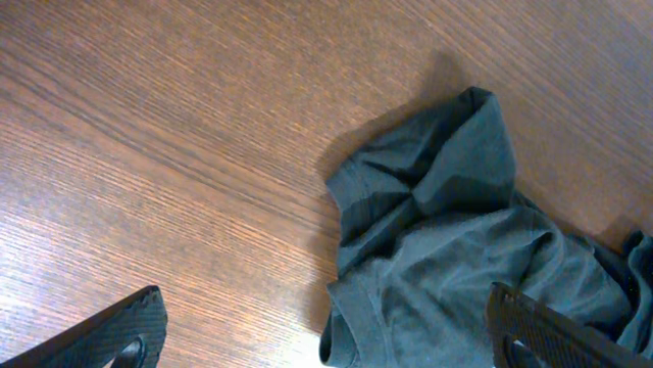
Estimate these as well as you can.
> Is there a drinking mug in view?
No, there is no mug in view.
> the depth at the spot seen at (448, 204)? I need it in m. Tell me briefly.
0.248 meters or so.
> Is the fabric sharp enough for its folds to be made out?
yes, the folds are clear
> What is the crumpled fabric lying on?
a brown wood-grain surface
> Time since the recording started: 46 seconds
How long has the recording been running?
The recording has been running for 46 seconds.
